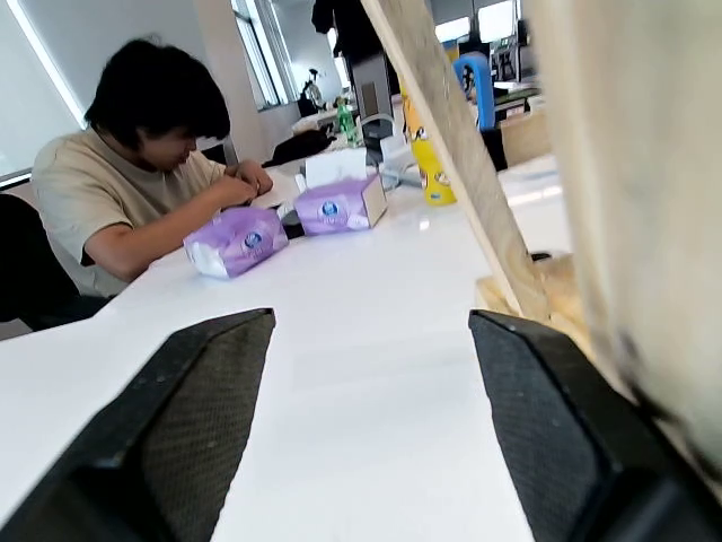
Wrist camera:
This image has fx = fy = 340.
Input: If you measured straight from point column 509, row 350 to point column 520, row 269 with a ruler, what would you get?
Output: 14.2 cm
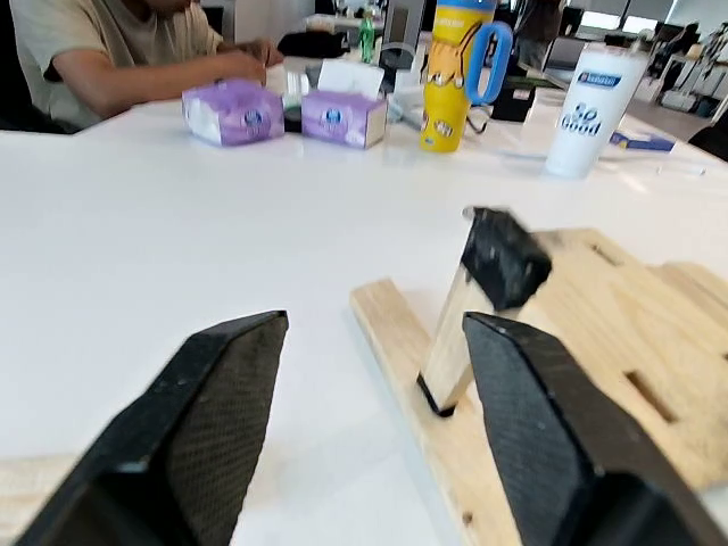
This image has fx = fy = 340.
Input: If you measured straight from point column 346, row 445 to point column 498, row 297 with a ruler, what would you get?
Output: 12.0 cm
